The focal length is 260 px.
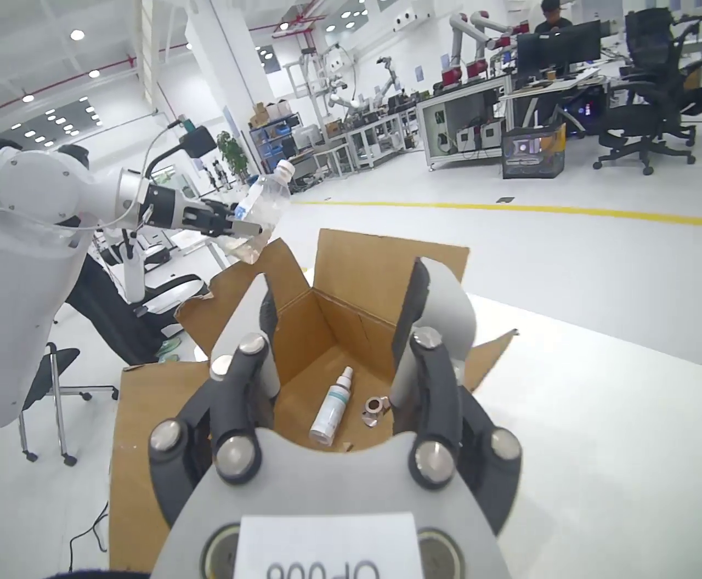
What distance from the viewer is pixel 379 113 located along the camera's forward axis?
4995 mm

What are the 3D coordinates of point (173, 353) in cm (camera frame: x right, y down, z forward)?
(-126.1, 56.4, 198.5)

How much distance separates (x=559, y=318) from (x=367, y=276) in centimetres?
122.6

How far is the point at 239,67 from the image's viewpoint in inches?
217.35

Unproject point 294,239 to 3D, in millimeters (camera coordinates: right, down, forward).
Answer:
(-560, -493, 3232)

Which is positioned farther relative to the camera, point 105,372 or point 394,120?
point 394,120

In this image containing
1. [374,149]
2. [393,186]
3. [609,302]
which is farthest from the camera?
[374,149]

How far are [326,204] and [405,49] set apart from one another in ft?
14.176

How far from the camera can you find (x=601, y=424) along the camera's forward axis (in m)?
0.306

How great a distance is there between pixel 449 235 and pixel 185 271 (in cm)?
323.7

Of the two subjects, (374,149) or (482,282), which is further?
(374,149)

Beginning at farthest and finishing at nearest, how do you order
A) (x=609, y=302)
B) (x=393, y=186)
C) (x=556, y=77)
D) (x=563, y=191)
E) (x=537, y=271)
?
(x=393, y=186), (x=556, y=77), (x=563, y=191), (x=537, y=271), (x=609, y=302)

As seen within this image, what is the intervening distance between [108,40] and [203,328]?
29.045 feet

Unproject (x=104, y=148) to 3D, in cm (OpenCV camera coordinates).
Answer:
(-560.5, -315.7, 599.0)

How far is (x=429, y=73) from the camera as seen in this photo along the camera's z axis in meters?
5.243

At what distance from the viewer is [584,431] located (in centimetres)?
30.7

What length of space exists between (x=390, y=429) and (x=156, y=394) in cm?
33.1

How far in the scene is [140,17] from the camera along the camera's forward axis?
5.007m

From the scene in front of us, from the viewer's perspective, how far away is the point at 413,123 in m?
5.340

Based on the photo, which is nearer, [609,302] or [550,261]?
[609,302]

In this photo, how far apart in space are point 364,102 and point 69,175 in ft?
18.539

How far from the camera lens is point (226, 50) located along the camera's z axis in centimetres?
530.6

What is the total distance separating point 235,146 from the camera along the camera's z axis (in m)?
6.344
